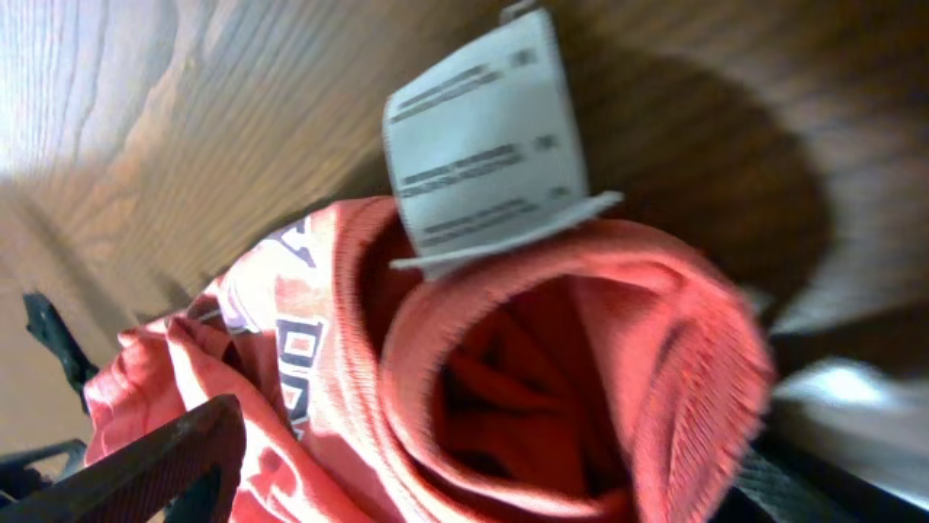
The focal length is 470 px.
Do you know how far the fingertips are from the coral-red garment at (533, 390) in m? No need to be exact. Approx. 0.02 meters.
Do you know how far the fingertips are from the white label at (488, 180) in m? No need to be exact. Approx. 0.05 meters.
